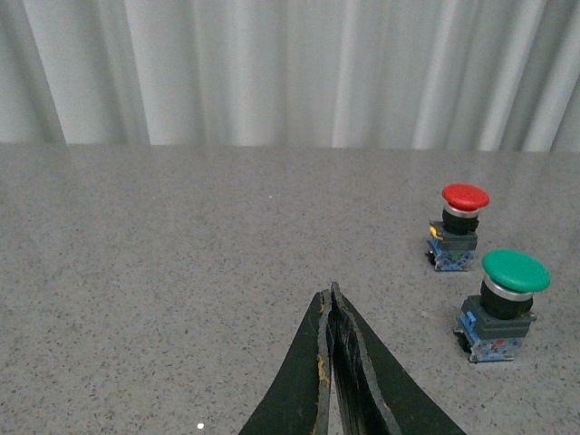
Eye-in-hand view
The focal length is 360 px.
### Is the separation between the green-capped button @ (504, 304) and the camera under 36 centimeters?
Yep

### Please tell me whether the point at (74, 104) or the red-capped button @ (458, 227) is farther from the camera. Reply in plain English.
Checking the point at (74, 104) against the red-capped button @ (458, 227), the farther from the camera turns out to be the point at (74, 104).

### Compute the depth of the point at (401, 285) in camera coordinates. Give it in centimetres. Round it. Reply in plain English.
The camera is separated from the point at (401, 285) by 32 centimeters.

### Would you say the point at (336, 306) sits under 20 centimeters away from the camera?
Yep

### Give an estimate of the distance between the point at (336, 306) and the red-capped button @ (458, 227). Give it in centimetres. Round it. Reply in plain English.
The distance of the point at (336, 306) from the red-capped button @ (458, 227) is about 26 centimeters.

### How much is the distance from the green-capped button @ (504, 304) to the point at (401, 285)? Give it in centimetres. Round it. Reply in plain English.
The straight-line distance between the green-capped button @ (504, 304) and the point at (401, 285) is 10 centimeters.

### Of the point at (440, 330) and the point at (564, 120), which is a longer way from the camera? Reply in plain English.
Comparing how far the point at (440, 330) and the point at (564, 120) are from the camera, the farther is the point at (564, 120).

### Is the camera more than 40 centimeters away from the point at (64, 388)?
Nope

